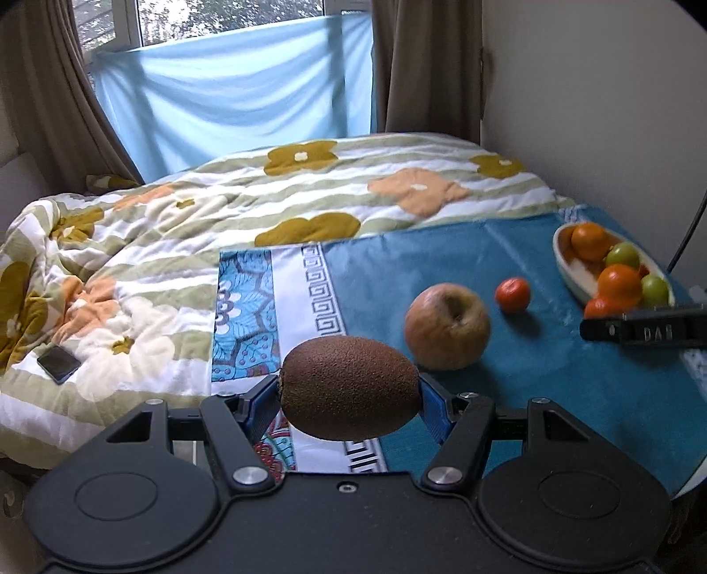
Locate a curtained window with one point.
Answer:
(230, 22)

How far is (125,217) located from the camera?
0.862m

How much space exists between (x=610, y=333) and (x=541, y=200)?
869mm

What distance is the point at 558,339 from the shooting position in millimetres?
289

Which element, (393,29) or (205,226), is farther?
(393,29)

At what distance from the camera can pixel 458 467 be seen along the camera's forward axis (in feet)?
0.209

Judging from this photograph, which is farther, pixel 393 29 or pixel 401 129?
pixel 401 129

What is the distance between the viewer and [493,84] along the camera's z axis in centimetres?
116.4

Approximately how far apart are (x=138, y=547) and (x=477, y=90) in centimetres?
172.4

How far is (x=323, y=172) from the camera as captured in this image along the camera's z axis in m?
1.022

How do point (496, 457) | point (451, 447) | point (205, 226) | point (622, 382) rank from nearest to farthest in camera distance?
point (451, 447) → point (496, 457) → point (622, 382) → point (205, 226)

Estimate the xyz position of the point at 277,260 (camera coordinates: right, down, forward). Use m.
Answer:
(-0.086, -0.056, 0.395)

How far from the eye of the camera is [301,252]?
15.93 inches

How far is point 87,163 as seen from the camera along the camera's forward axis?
1.106 m

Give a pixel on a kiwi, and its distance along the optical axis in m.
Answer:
(349, 387), 0.122 m

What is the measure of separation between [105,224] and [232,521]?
114.1 centimetres

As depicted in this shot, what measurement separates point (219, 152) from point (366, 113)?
2.498 ft

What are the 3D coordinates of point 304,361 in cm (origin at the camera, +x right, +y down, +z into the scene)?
(-1.7, 2.2, 12.9)

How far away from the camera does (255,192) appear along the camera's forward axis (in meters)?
0.965
